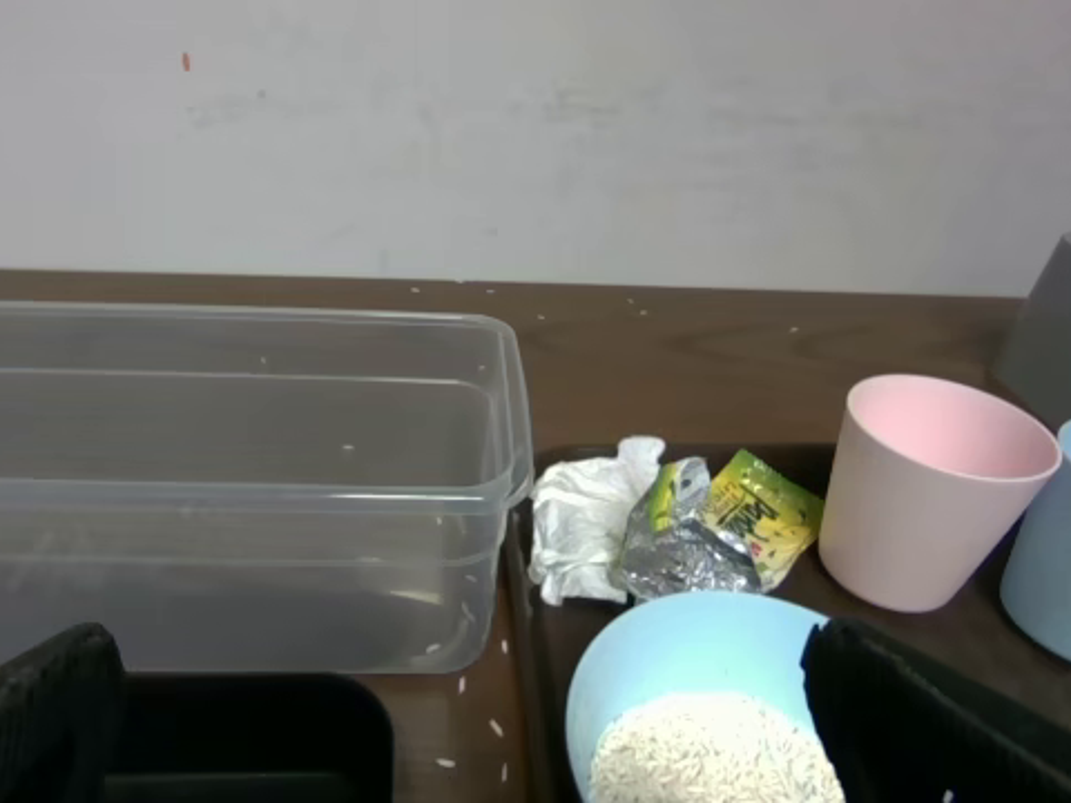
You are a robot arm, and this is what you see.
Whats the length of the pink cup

It's about 98 mm long.

